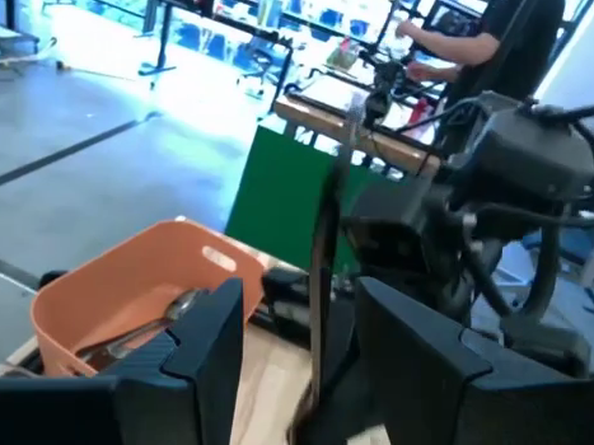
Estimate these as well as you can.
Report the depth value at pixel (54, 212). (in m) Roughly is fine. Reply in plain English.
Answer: Approximately 1.9 m.
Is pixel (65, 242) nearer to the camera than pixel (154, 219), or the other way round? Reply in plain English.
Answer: Pixel (65, 242), it seems.
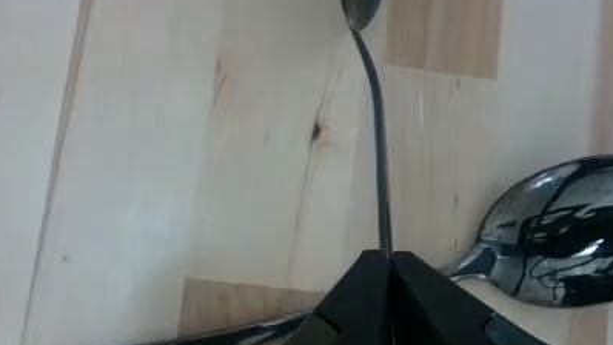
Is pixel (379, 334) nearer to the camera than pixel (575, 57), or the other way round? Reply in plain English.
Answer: Pixel (379, 334), it seems.
